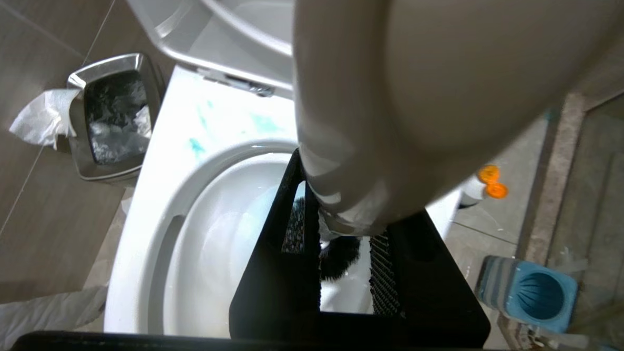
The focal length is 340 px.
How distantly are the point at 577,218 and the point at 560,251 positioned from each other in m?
0.08

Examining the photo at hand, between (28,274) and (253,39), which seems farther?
(28,274)

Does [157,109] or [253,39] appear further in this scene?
[157,109]

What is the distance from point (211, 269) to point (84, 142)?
330 mm

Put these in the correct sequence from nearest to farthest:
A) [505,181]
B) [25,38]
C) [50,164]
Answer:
[25,38]
[50,164]
[505,181]

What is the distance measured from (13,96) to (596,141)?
113.7 centimetres

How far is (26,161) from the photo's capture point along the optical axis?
0.62 meters

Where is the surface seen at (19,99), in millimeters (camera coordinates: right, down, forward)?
(-501, -130, 569)

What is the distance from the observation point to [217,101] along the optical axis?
1.459 ft

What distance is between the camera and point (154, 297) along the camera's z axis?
1.475 feet

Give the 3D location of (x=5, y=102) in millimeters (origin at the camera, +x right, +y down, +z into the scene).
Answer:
(-508, -120, 550)

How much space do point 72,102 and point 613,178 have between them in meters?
1.07

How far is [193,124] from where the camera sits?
17.47 inches

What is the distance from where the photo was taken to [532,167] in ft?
2.62

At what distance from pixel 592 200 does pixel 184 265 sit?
31.98 inches

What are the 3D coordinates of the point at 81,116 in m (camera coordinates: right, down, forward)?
(-0.412, -0.105, 0.595)

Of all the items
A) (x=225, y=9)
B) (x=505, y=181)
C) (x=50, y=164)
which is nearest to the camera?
(x=225, y=9)

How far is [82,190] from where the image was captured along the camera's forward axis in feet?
2.49

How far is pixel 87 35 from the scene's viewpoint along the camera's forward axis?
0.64m

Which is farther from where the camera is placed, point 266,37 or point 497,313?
point 497,313

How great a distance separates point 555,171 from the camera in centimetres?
73.7

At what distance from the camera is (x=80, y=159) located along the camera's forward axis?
1.949 feet

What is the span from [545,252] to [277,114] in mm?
646
